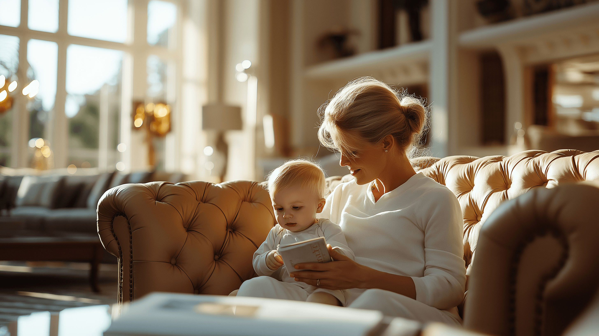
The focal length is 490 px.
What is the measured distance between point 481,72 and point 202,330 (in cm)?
538

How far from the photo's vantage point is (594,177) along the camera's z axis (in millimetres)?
1314

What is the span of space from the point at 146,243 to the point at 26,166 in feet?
19.2

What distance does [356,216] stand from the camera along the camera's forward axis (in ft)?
5.22

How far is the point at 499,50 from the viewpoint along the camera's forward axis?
16.8 ft

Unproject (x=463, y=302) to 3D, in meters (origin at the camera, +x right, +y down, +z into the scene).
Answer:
(0.49, 0.40, 1.46)

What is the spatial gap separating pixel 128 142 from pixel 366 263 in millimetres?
6312

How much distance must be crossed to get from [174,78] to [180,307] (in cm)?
694

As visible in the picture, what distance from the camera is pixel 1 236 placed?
12.1 feet

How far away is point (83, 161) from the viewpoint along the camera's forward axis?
6.95m

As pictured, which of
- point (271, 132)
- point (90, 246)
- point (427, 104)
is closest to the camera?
point (90, 246)

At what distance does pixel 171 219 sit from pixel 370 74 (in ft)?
17.1

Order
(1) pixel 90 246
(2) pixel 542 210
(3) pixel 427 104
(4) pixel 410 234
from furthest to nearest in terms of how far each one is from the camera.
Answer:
(3) pixel 427 104 > (1) pixel 90 246 > (4) pixel 410 234 > (2) pixel 542 210

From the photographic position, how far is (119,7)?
23.2ft

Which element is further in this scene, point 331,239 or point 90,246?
point 90,246

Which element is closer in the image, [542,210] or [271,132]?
[542,210]

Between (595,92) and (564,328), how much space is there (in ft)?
15.0

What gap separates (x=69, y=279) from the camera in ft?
14.2

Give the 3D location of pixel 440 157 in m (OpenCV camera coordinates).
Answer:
(1.54, -0.12, 5.31)

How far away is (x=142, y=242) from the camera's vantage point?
1614 mm

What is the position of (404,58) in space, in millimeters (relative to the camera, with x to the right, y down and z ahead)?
(1249, -1293, 5785)

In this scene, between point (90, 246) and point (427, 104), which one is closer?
point (90, 246)

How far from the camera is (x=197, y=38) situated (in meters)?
7.41
